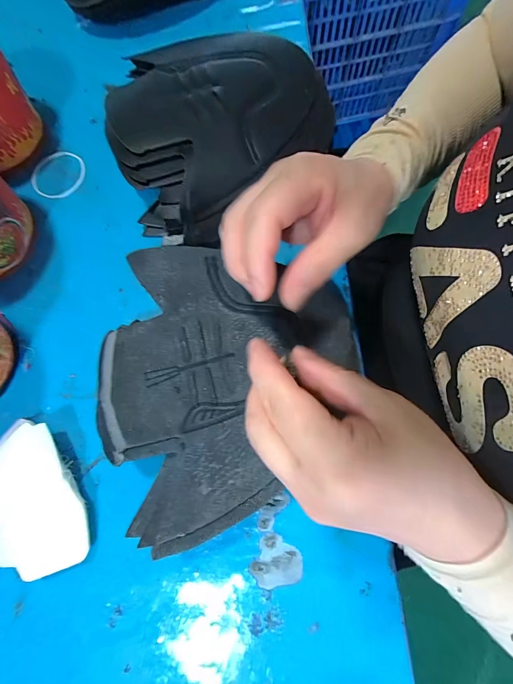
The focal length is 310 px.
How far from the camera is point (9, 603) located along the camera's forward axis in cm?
22.1

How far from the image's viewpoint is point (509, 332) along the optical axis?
15.7 centimetres

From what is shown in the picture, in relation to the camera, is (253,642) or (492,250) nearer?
(492,250)

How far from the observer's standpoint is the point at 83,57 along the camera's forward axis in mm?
362

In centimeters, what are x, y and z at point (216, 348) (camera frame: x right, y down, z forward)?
(-2.9, 0.5, 22.9)

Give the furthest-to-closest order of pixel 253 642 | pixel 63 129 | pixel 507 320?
pixel 63 129
pixel 253 642
pixel 507 320

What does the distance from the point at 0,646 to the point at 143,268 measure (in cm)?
28.6

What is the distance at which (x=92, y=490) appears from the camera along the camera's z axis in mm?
242

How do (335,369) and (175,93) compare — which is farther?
(175,93)

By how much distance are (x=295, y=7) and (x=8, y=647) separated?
671 millimetres

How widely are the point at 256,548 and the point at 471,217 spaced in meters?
0.255

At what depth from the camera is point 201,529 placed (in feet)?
0.626

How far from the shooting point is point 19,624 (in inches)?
8.58

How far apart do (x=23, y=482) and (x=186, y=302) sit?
0.176 metres

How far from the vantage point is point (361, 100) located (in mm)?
784

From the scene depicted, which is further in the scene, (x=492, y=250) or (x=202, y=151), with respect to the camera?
(x=202, y=151)

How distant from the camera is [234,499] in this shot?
197 millimetres

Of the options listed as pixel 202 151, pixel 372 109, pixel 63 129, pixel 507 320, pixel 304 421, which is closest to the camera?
pixel 304 421

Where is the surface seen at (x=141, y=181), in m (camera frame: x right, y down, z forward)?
(-0.097, -0.136, 0.263)

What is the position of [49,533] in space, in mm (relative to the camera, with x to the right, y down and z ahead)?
(-146, 135, 219)

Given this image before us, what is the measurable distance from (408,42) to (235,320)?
84.7 centimetres

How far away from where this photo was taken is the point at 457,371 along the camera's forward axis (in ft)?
0.590

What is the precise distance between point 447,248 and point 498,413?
0.095 meters
